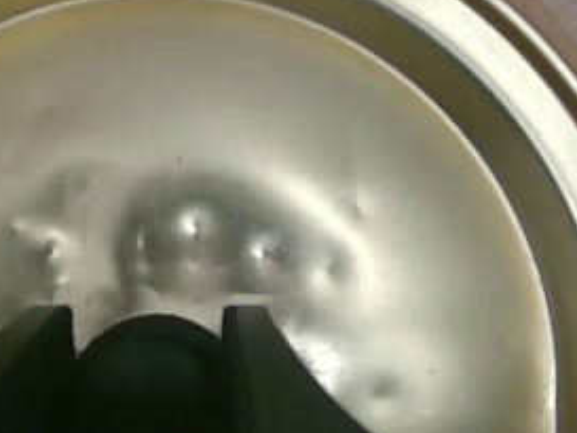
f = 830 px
* **pixel (x=119, y=427) camera range:** 12 cm
* **camera depth of pixel (x=337, y=191):** 15 cm
* **distance from camera to pixel (x=552, y=191):** 14 cm
* **3D dist pixel (x=552, y=191) to pixel (x=377, y=153):** 3 cm
